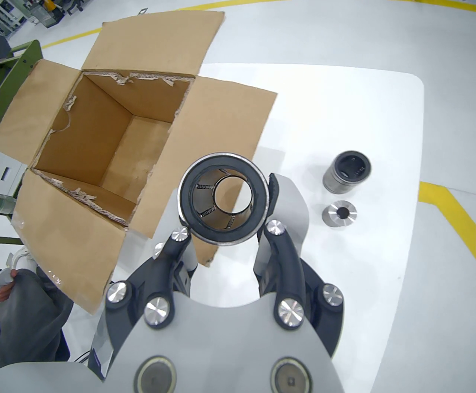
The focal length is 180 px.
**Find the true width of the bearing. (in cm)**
5.1

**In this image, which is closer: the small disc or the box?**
small disc

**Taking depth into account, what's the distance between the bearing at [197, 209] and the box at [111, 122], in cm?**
47.7

